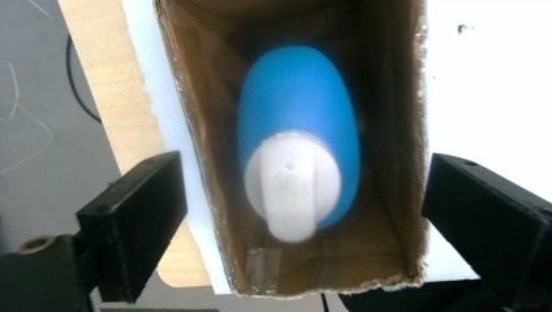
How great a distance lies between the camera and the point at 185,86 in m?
0.124

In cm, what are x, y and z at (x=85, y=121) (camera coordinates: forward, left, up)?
(105.7, 72.0, 13.1)

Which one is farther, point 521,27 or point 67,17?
point 67,17

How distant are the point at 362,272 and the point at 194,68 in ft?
0.432

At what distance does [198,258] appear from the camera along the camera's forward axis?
36.0 cm

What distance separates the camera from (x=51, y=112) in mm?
1069

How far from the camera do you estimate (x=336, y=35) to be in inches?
10.00

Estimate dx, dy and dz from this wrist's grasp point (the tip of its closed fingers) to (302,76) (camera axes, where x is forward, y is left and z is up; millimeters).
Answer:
(1, -1, 40)

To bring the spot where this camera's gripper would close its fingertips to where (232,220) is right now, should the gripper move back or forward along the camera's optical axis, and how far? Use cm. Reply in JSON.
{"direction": "forward", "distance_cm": 3.6}

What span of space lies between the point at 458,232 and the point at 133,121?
34.0 centimetres

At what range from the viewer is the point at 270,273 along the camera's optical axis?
6.11 inches

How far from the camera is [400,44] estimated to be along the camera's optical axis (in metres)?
0.119

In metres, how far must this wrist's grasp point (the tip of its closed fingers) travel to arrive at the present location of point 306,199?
0.027

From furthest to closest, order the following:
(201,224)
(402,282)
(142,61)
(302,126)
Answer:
(201,224) → (142,61) → (402,282) → (302,126)

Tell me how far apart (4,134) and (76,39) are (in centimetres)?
118.6

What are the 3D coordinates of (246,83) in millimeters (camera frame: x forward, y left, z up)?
(128, 13, 33)

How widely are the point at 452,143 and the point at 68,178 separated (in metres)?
1.344

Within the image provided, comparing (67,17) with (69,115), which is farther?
(69,115)

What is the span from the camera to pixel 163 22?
11.4 centimetres

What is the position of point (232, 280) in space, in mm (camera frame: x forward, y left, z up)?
(150, 23, -66)

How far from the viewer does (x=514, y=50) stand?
238 mm

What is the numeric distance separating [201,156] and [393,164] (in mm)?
102

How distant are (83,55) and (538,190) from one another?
493 mm

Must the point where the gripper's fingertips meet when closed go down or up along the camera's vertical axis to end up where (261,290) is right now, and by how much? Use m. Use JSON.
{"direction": "down", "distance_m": 0.064}

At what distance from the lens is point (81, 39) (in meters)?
0.315

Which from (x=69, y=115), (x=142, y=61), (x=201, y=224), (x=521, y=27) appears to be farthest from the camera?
(x=69, y=115)

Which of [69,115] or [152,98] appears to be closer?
[152,98]
